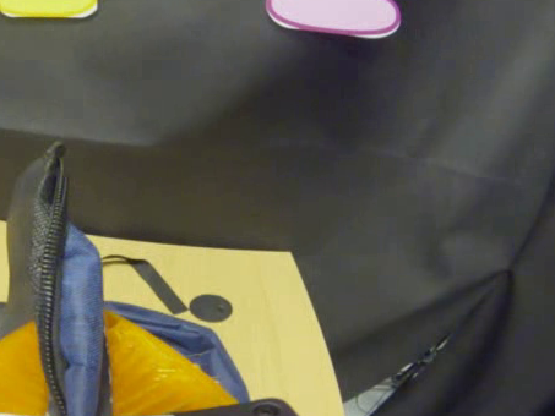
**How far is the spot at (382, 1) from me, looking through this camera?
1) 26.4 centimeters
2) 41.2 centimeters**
2

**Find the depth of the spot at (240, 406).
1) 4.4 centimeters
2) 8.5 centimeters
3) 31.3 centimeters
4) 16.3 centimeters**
2

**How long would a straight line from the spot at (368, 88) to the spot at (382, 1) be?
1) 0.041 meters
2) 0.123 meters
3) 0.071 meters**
2

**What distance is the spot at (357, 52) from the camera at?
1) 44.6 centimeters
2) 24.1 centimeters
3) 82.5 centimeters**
1

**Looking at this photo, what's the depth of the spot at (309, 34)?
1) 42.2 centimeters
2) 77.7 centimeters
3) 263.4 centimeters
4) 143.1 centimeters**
1

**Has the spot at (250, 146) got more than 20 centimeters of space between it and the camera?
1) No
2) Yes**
2

